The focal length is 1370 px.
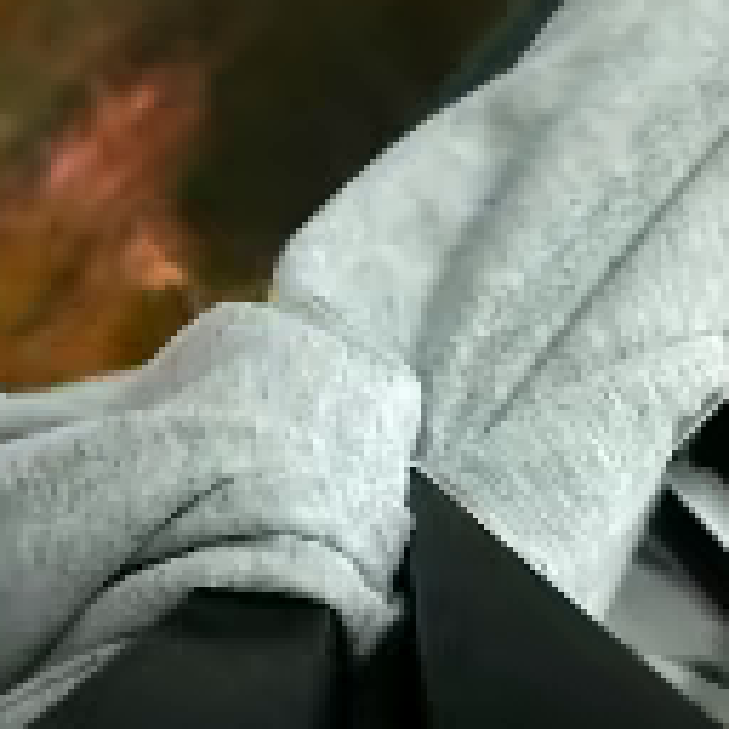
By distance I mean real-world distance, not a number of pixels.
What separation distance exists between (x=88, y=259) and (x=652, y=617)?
0.308 m

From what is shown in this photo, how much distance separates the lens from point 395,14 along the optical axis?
0.604 m

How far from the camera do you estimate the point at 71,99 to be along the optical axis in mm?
498

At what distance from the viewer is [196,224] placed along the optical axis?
52.1 centimetres

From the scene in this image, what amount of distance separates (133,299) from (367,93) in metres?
0.153

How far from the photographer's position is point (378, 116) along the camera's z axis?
587 mm

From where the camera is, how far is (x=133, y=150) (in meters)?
0.510

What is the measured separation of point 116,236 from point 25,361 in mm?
60

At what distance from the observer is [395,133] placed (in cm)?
59.2

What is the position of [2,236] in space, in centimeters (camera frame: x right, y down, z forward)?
(-12.5, -4.4, 47.3)

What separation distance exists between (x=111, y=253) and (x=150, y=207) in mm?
26

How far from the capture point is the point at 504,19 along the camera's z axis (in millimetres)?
654

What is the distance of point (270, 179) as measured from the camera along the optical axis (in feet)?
1.791

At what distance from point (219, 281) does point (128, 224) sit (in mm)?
41

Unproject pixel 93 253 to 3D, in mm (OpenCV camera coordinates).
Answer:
(-97, -40, 493)

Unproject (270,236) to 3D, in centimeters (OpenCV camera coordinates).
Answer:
(-3.7, -5.1, 54.2)

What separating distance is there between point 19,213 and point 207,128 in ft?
0.298

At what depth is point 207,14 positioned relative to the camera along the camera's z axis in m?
0.542
